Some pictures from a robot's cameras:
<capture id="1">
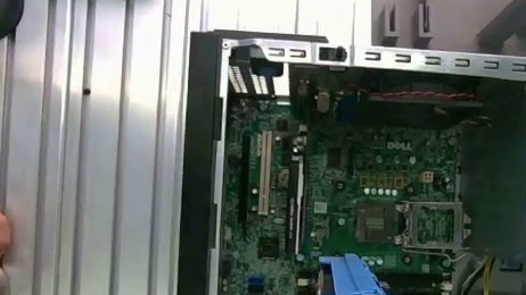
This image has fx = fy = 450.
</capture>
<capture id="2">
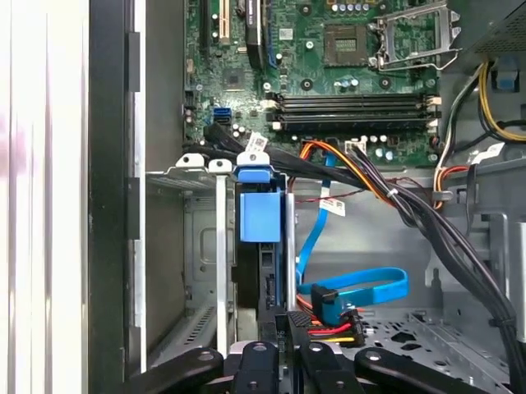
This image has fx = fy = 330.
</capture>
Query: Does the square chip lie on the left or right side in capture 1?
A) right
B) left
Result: A) right
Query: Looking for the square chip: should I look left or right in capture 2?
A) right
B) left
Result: A) right
